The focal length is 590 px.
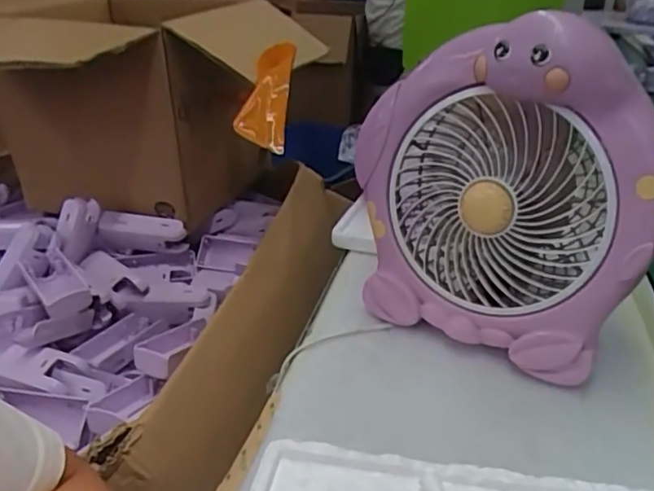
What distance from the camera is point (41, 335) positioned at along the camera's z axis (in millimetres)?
560

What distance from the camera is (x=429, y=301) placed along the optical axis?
0.527 m

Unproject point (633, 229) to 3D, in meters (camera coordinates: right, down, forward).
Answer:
(0.221, -0.012, 0.420)

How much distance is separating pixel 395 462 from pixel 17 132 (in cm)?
69.2

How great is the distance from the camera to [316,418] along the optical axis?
0.500 m

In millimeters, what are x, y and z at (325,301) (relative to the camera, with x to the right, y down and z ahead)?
(-2, 58, 608)

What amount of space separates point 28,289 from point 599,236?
0.568 meters

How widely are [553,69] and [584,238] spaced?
0.423ft

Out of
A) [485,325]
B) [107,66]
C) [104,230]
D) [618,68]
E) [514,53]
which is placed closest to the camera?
[618,68]

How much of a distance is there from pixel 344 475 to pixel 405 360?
15.6cm

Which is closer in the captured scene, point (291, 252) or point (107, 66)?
point (107, 66)

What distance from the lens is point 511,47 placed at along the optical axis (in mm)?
440

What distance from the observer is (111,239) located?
2.455 feet

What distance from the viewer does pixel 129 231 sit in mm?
736

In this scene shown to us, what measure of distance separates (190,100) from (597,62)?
431 mm

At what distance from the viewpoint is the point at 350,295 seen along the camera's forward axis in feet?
2.032

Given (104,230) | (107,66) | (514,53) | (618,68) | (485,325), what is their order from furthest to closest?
1. (104,230)
2. (107,66)
3. (485,325)
4. (514,53)
5. (618,68)

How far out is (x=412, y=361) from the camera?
518 millimetres

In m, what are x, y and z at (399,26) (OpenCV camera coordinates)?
(0.276, -0.831, 2.257)

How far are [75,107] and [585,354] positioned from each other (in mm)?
627

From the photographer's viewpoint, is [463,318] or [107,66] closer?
[463,318]

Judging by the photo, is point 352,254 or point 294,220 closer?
point 352,254

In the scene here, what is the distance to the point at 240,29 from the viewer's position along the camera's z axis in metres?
0.862
